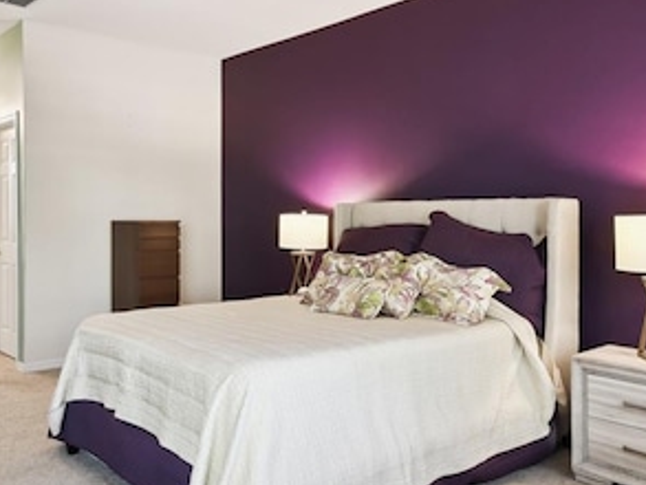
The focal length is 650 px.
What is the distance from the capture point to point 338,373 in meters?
2.46

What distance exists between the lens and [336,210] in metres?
4.83

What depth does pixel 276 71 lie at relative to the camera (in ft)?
18.3

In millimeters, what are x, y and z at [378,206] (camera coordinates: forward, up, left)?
(4488, 253, -364)

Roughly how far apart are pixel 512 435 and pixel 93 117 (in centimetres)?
400

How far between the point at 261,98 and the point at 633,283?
3.46 metres

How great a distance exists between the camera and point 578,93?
3671 mm

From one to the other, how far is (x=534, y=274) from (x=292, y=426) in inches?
69.5

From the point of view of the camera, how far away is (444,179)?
4321 millimetres

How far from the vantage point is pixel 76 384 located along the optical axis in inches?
124

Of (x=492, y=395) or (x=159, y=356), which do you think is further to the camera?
(x=492, y=395)

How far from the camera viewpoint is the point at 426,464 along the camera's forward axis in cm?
271

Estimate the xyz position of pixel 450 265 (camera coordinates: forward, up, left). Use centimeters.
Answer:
(359, -12, -68)

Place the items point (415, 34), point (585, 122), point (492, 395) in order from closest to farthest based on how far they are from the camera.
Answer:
1. point (492, 395)
2. point (585, 122)
3. point (415, 34)

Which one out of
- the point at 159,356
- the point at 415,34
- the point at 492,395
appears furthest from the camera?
the point at 415,34

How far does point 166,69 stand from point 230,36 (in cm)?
75

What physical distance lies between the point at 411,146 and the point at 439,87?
44 cm

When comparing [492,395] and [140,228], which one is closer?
[492,395]

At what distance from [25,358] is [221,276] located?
1947 mm

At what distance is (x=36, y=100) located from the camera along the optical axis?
16.1ft

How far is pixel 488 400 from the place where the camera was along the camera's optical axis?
3032 mm

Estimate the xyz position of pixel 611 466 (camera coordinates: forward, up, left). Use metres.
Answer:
(3.02, -0.99, -1.28)

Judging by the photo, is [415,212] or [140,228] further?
[140,228]
